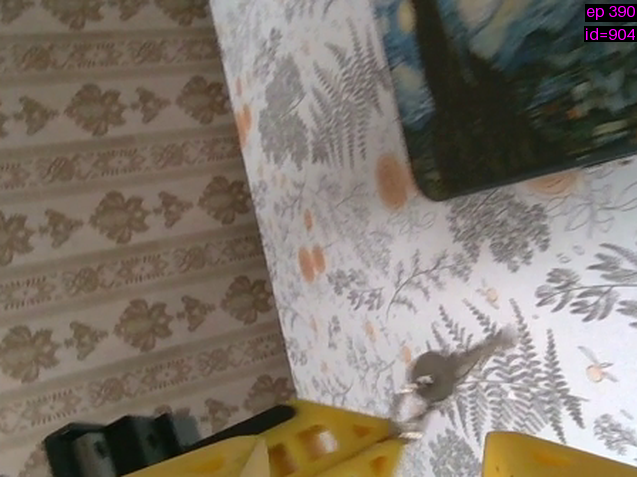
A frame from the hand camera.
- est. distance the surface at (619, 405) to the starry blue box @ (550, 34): 17.4 cm
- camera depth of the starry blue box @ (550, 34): 13.8 cm
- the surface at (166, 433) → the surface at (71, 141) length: 60.3 cm
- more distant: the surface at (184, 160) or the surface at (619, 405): the surface at (184, 160)
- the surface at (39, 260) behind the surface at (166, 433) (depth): 48.6 cm
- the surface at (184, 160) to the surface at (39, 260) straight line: 21.6 cm
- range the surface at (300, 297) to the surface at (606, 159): 50.1 cm
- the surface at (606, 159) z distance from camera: 13.2 cm
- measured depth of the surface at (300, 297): 61.8 cm
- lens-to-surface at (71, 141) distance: 72.6 cm
